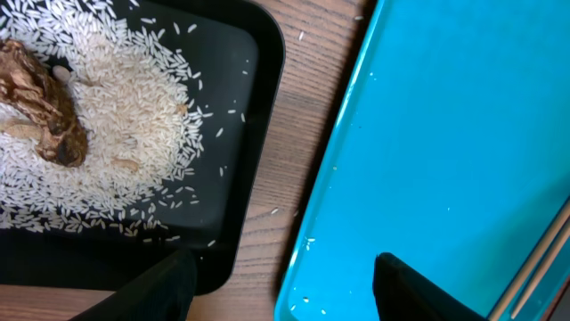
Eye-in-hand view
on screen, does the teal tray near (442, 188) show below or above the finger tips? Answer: above
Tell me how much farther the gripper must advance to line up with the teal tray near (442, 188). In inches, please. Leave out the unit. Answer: 5.7
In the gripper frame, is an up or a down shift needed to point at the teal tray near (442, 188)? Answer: down
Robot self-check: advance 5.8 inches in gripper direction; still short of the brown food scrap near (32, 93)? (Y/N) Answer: N
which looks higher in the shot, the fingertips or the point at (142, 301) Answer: the fingertips
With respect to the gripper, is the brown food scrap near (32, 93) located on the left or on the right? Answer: left
